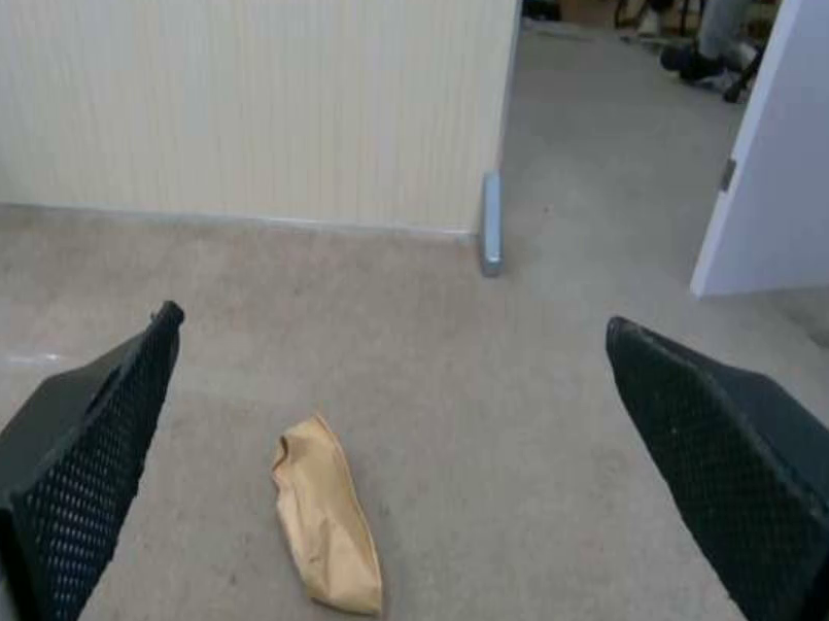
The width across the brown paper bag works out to 0.080 meters.
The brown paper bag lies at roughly 0.513 meters from the camera.
